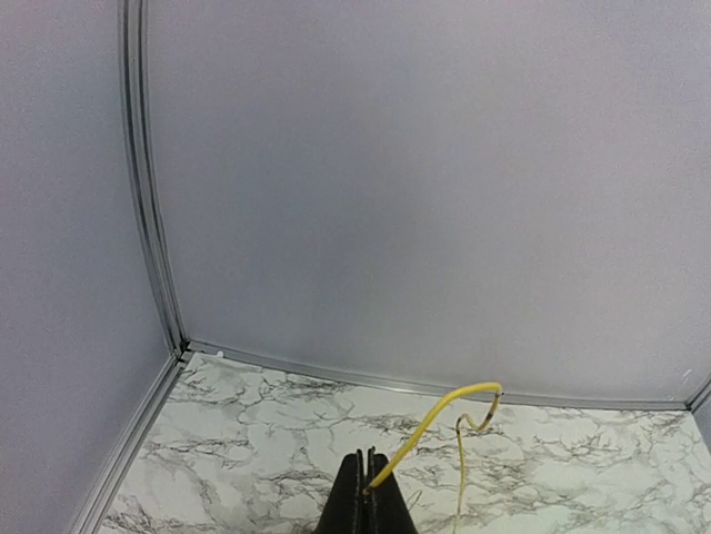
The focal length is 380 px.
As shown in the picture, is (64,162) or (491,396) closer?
(64,162)

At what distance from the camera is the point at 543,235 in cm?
48.7

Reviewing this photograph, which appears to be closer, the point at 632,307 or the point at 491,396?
the point at 632,307

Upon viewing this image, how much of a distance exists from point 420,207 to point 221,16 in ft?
1.211

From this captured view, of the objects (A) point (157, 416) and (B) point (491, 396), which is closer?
(A) point (157, 416)

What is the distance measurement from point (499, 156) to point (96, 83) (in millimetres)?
539

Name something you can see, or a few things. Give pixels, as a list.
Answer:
- separate yellow cable (438, 408)

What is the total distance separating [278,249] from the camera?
55.8 cm

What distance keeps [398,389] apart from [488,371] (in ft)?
0.547

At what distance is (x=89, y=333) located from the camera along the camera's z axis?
44.0cm

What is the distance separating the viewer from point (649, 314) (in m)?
0.530

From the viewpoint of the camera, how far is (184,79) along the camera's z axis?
0.428 meters

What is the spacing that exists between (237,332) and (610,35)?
750 mm

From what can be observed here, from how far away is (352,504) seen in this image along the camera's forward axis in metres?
0.067

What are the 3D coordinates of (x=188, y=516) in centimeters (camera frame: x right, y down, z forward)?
(-23.9, 33.1, 40.3)

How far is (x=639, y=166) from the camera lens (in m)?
0.406

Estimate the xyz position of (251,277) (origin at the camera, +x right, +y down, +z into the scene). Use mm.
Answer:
(-180, 5, 592)

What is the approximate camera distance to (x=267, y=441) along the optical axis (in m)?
0.531
